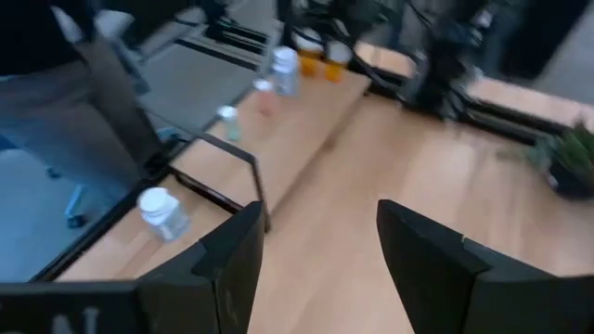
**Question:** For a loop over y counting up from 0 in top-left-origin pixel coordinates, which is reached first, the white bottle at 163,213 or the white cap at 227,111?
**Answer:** the white cap

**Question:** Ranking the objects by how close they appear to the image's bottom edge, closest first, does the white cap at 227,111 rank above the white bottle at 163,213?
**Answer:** no

